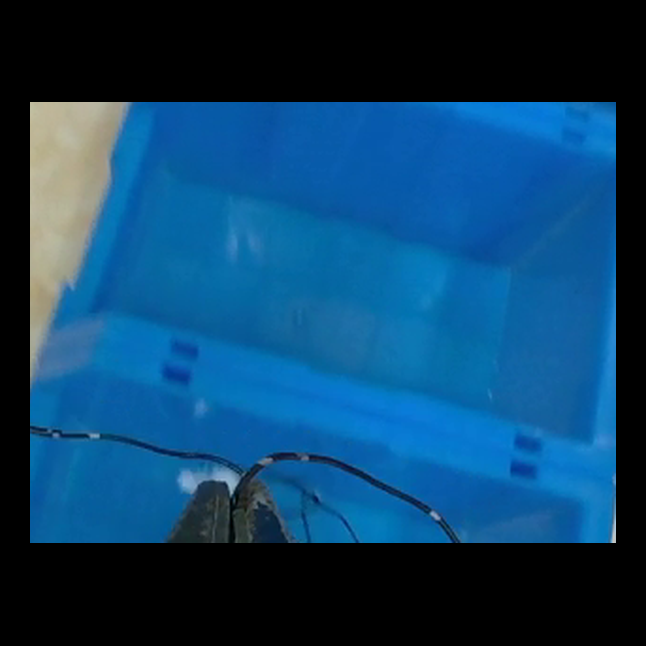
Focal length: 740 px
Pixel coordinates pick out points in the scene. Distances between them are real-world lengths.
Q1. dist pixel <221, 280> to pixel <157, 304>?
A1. 3.8 centimeters

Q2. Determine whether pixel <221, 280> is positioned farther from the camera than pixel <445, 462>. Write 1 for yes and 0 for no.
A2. 1

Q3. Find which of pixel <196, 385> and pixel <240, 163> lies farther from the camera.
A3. Pixel <240, 163>

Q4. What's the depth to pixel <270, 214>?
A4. 42.2 centimeters

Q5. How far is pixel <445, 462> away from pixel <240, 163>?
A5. 19.8 centimeters

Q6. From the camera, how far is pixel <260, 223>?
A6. 42.1 centimeters

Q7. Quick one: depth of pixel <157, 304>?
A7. 39.3 centimeters

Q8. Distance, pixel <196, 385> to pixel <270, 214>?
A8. 17.6 centimeters

